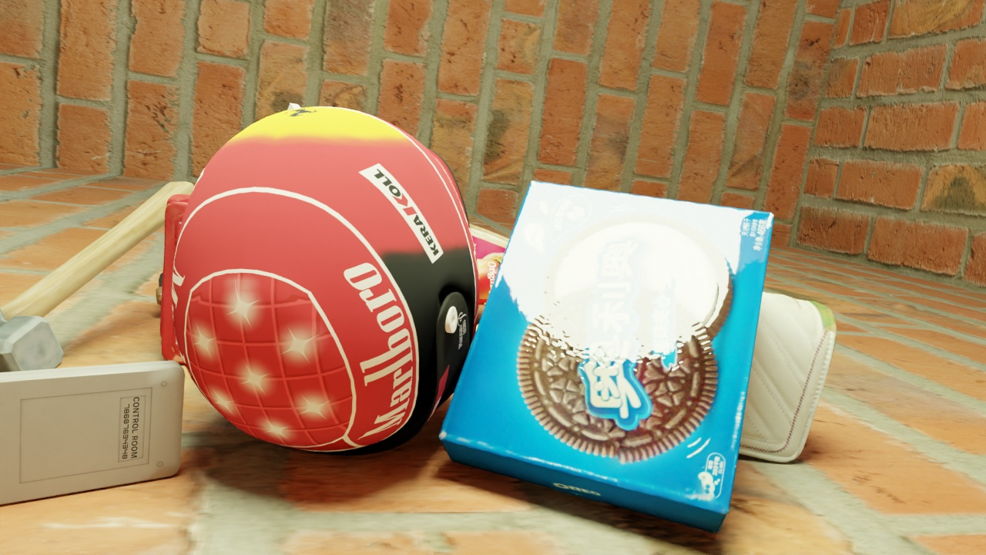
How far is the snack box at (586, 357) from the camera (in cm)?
52.9
